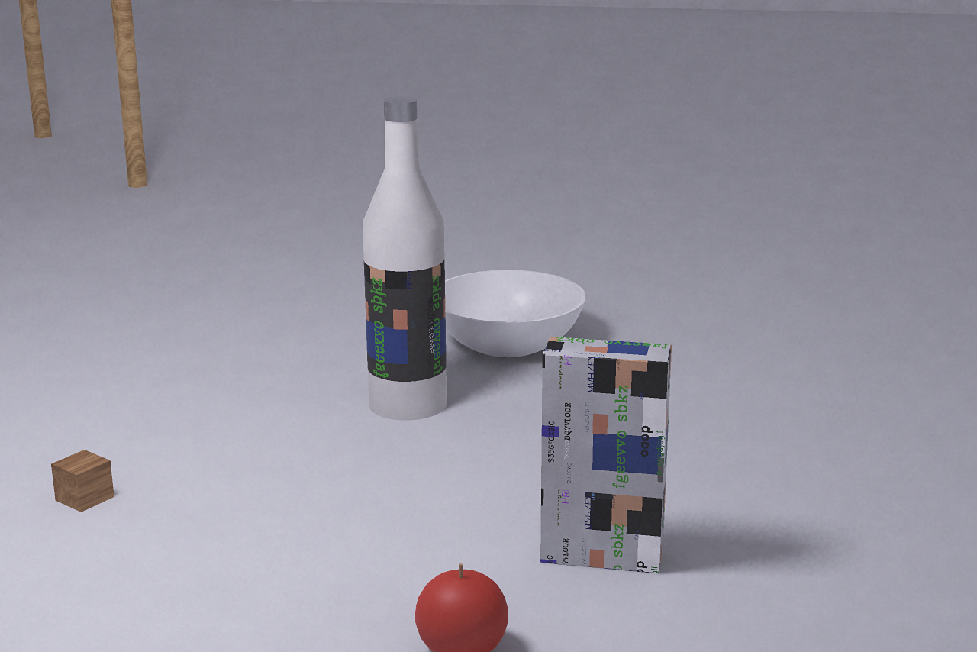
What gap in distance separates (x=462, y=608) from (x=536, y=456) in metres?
0.346

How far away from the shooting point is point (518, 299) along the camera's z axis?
65.08 inches

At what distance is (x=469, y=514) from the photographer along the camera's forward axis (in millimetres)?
1243

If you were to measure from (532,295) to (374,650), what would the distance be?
0.664 m

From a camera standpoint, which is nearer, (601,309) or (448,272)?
(601,309)

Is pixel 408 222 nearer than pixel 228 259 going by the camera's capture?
Yes

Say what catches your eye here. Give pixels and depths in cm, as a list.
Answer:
- cube (82, 480): 124.4 cm
- bowl (511, 305): 165.2 cm

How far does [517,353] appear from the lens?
154.6 cm

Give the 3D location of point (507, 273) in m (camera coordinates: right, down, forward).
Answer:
(0.021, -0.058, 1.656)

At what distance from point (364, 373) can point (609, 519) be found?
45.4 cm

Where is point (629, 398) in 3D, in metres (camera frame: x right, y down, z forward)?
(0.104, 0.054, 1.105)

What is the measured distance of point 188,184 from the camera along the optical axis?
220.6 cm

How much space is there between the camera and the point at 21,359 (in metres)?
1.568

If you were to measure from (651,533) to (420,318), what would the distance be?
1.152 ft

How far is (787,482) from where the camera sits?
4.255 feet

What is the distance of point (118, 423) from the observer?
1.417 meters

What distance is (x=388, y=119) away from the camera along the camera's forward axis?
4.407 feet

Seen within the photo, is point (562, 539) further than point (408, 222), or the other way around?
point (408, 222)
